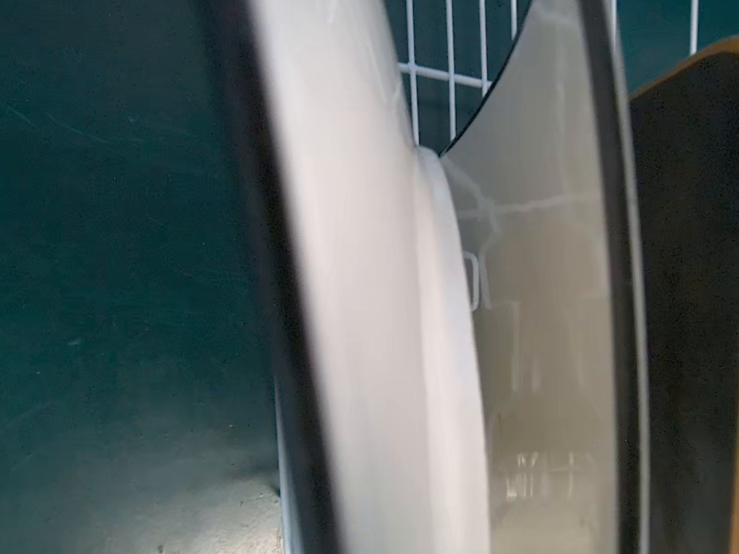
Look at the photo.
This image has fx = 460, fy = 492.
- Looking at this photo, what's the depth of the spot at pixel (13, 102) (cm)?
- roughly 22.5 cm
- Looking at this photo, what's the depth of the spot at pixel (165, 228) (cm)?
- roughly 24.5 cm
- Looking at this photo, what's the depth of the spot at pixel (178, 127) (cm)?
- roughly 24.7 cm
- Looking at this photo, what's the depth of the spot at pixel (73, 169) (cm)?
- roughly 23.2 cm
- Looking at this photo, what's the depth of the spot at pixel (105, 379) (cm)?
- roughly 23.5 cm
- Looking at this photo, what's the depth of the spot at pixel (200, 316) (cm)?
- roughly 25.0 cm
